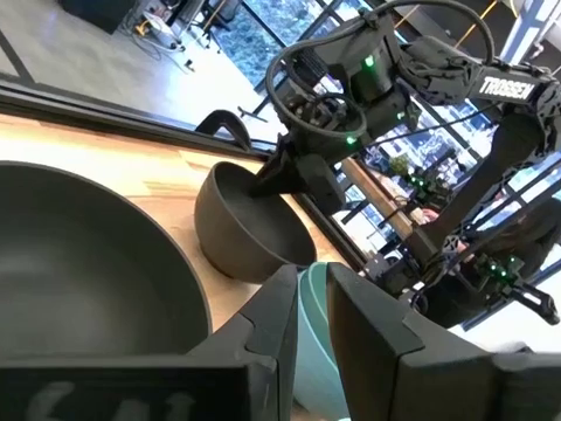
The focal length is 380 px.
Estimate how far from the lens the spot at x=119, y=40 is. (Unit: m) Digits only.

3.203

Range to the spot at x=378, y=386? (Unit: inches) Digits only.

2.6

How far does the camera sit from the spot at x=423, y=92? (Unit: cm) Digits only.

40.1

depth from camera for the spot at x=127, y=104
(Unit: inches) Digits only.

98.0

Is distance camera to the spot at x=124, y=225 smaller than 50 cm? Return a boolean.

True

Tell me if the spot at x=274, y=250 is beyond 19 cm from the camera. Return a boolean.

True

